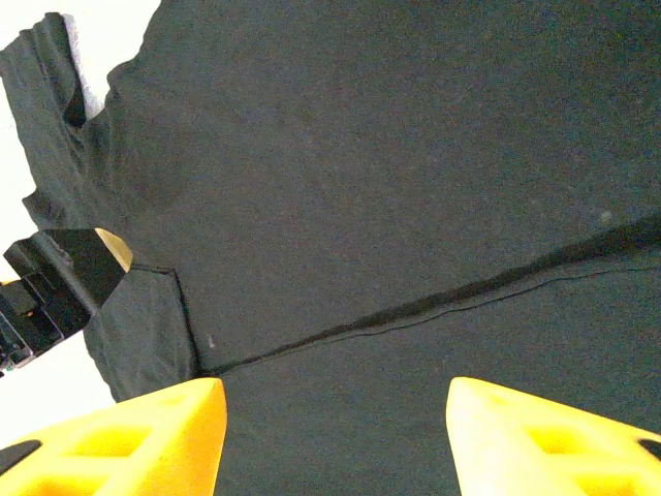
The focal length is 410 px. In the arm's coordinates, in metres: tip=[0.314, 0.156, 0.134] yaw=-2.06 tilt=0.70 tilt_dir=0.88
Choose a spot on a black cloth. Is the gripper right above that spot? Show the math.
Black cloth: at (341, 169)
Spot straight below the gripper: (502, 257)
Error right in the picture: about -0.089 m
Error up in the picture: about 0.031 m
Picture right, in the arm's axes = (cos(yaw), sin(yaw)) = (cos(-2.06), sin(-2.06)) = (-0.470, -0.883)
Picture up, in the arm's axes = (-sin(yaw), cos(yaw)) = (0.883, -0.470)
Move = error right * picture right + error up * picture up = -0.089 * (-0.470, -0.883) + 0.031 * (0.883, -0.470) = (0.069, 0.064) m
Target = tip + move = (0.314, 0.156) + (0.069, 0.064) = (0.383, 0.220) m
Distance to move = sqrt(0.069^2 + 0.064^2) = 0.094 m
Lined up (within 0.02 m)? 0.094 >= 0.02, so no
